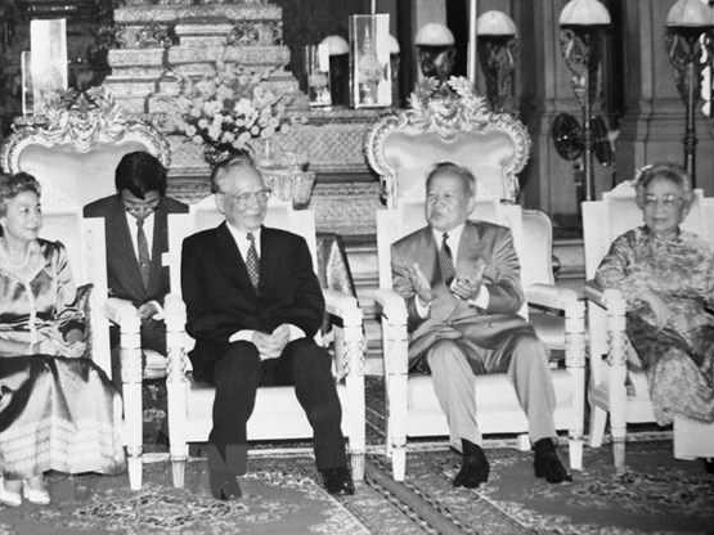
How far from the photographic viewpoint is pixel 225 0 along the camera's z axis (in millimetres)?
10664

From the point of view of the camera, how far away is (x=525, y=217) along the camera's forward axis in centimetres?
686

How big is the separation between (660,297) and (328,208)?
10.1ft

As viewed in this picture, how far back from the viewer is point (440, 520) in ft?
17.7

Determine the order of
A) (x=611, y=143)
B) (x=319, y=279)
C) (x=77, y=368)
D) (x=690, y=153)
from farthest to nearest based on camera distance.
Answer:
(x=611, y=143) > (x=690, y=153) > (x=319, y=279) > (x=77, y=368)

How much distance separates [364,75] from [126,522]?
6447 millimetres

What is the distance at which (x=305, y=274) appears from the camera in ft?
20.2

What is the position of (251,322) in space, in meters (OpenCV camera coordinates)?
(-0.39, 0.20, 6.05)

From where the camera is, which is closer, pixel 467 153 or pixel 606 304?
pixel 606 304

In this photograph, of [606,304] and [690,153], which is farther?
[690,153]

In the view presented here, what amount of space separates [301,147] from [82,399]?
14.8 ft

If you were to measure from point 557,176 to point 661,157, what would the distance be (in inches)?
80.7

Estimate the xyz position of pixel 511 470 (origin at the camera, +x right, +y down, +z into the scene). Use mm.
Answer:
(574, 753, 6090)

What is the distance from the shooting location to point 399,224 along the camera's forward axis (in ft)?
21.6

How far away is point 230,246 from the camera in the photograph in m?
6.15

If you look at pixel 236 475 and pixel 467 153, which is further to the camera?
pixel 467 153

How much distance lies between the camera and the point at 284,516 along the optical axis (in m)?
5.48

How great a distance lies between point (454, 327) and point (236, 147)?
5.33 feet

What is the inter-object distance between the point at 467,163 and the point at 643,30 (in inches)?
196

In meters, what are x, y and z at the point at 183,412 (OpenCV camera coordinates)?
(-0.61, 0.51, 5.78)

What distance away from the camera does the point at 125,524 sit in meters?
5.42

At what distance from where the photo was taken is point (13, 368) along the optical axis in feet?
18.7

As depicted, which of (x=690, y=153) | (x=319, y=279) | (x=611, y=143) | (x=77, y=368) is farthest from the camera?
(x=611, y=143)
